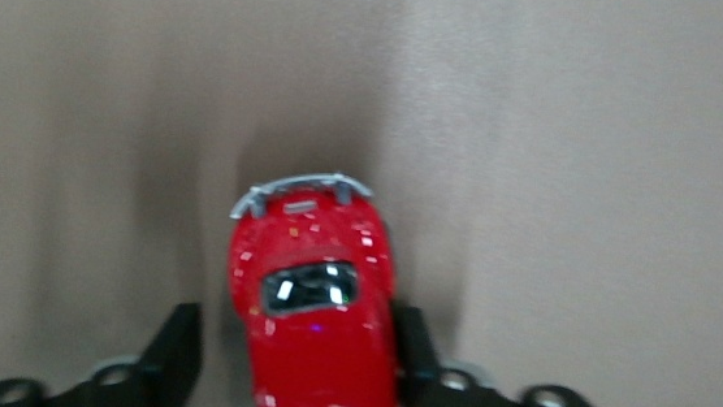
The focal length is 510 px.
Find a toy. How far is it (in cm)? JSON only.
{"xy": [312, 303], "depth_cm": 12.4}
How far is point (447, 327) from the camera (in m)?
0.161
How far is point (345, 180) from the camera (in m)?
0.143
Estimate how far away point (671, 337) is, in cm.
16.3
